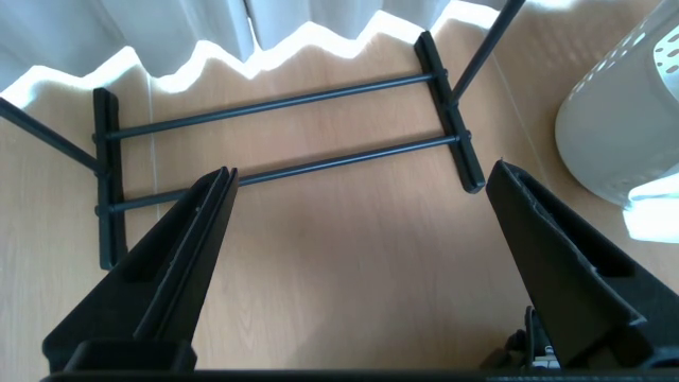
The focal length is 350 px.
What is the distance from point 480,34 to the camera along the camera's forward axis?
35.07 inches

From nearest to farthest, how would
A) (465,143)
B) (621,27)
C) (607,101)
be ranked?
(607,101) < (465,143) < (621,27)

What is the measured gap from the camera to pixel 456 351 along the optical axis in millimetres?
648

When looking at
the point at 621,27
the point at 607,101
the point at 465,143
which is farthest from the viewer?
the point at 621,27

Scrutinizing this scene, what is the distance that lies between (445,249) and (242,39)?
0.618 meters

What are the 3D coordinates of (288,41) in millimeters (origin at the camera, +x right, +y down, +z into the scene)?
(-118, -365, 856)

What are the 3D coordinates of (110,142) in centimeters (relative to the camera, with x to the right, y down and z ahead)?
(-48.8, -10.3, 75.0)

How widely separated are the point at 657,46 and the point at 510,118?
0.319 metres

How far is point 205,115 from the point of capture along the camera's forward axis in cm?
78.0

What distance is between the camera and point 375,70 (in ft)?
2.762

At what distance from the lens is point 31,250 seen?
69.7cm

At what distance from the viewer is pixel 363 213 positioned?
0.727 meters

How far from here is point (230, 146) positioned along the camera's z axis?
2.530ft

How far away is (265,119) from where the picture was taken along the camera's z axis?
31.28 inches

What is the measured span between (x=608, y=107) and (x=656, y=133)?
98 millimetres

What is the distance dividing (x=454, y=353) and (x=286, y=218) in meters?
0.415

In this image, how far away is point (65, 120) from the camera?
2.567 feet

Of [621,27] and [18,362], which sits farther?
[621,27]

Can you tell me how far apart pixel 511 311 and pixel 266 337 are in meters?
0.475

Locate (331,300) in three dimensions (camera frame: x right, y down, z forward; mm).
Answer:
(-9, 215, 674)

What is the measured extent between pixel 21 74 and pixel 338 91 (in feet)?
2.275
